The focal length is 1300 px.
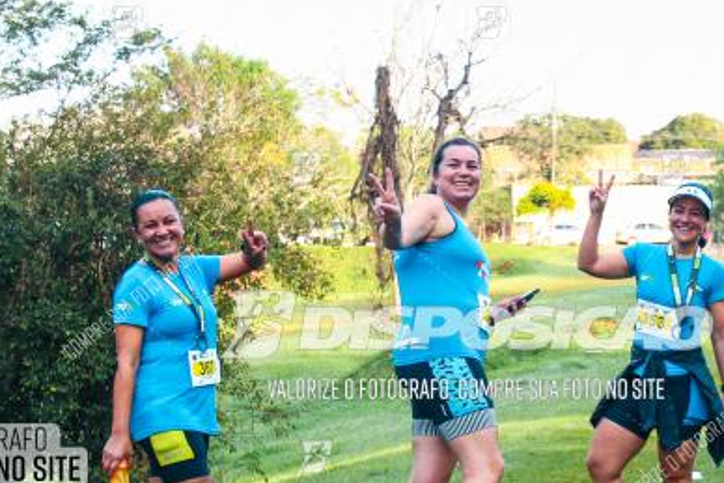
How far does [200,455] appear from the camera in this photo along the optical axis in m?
5.55

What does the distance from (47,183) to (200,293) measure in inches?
253

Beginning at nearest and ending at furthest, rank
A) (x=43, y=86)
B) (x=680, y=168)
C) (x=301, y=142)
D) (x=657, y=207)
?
(x=43, y=86) < (x=301, y=142) < (x=657, y=207) < (x=680, y=168)

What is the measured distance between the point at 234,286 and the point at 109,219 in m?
2.41

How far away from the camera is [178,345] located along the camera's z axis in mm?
5549

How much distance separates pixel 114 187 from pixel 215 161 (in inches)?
56.3

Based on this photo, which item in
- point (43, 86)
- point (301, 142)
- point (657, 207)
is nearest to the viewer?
point (43, 86)

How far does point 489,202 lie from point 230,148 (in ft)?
168

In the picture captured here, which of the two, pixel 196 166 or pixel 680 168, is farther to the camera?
pixel 680 168

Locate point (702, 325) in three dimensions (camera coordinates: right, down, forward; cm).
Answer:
(174, 42, 648)

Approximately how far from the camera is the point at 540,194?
202ft

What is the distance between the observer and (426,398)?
552cm

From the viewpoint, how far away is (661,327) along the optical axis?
6438 millimetres

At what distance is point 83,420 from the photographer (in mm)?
11731

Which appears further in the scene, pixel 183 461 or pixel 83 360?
pixel 83 360

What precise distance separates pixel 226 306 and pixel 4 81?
19.8 m

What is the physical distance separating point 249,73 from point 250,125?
4155cm

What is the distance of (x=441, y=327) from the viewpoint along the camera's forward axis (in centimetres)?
547

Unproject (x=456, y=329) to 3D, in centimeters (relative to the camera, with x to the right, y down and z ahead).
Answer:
(40, 37, 546)

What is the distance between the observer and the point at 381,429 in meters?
20.8

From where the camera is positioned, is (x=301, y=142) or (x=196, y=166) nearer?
(x=196, y=166)

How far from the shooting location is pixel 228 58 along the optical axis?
204ft

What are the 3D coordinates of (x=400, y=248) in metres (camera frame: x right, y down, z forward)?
(0.16, 0.03, 5.42)
